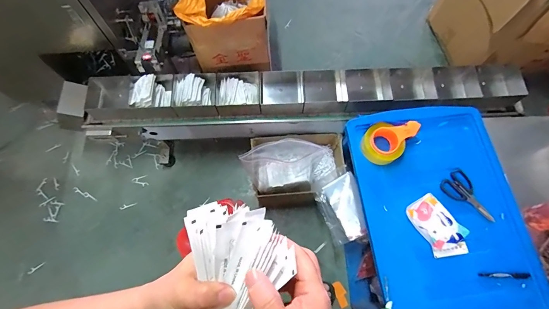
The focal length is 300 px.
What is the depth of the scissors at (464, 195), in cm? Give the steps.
Opposite edges: (450, 175), (494, 220)
Actual size parallel to the image plane ~ 18.2 cm
Size in pixels = sqrt((494 - 450)**2 + (220 - 175)**2) = 63 px
Distance from the camera = focal length * actual size / size in pixels = 300 * 18.2 / 63 = 86.7 cm
